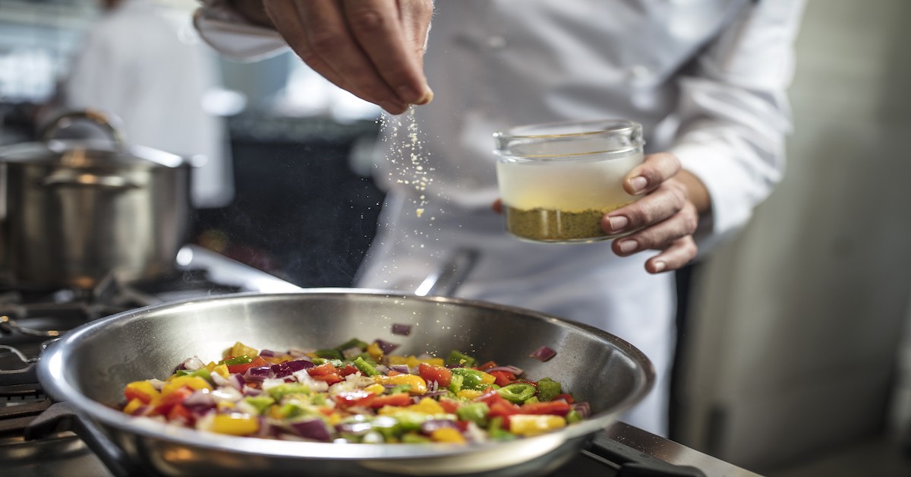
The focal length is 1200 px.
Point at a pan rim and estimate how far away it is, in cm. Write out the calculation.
Pixel: (307, 446)
Endpoints: (38, 378), (644, 396)
Size in the image = √((644 − 38)² + (396 − 378)²) = 606 px
True size ≈ 31.5 cm
Distance = focal length × true size / size in the image = 1200 × 31.5 / 606 = 62.4 cm
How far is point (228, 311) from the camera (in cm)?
85.0
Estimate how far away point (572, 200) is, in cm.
86.1
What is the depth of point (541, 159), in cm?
85.8
